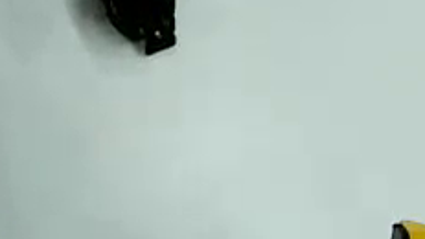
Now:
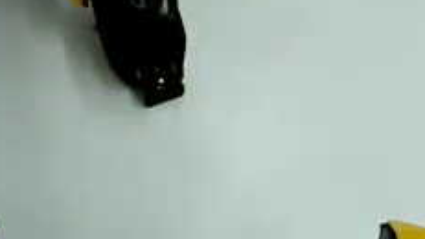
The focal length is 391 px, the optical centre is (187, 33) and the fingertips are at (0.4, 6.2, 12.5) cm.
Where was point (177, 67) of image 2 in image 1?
[169, 21]
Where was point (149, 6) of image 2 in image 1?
out of view
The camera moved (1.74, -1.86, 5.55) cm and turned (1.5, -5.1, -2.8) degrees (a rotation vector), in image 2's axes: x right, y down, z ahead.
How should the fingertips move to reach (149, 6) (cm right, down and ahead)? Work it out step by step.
Same point in image 1: out of view, so can't triangulate
Estimated depth ≈ 20.7 cm
Right of the camera = (x - centre x) × depth / focal length = (149 - 187) × 20.7 / 391 = -2.0 cm
Down from the camera = (y - centre y) × depth / focal length = (6 - 33) × 20.7 / 391 = -1.4 cm
Offset = (right, down, depth) - fingertips = (-2.0, -1.4, 20.7) - (0.4, 6.2, 12.5) = (-2.4, -7.6, 8.2) cm
Between the fingers? no
